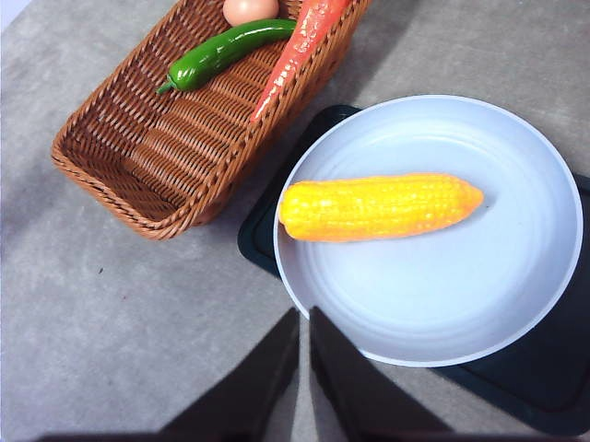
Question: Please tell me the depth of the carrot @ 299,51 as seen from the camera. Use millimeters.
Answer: Approximately 350 mm.

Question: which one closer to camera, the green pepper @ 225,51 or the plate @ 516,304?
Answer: The plate is closest.

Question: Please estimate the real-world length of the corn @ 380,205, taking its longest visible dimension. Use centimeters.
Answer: About 13.8 cm.

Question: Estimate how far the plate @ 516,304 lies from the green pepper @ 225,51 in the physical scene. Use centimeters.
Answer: The distance is about 33.4 cm.

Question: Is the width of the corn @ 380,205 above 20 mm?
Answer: yes

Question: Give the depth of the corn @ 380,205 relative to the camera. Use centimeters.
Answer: I'd estimate 27.4 cm.

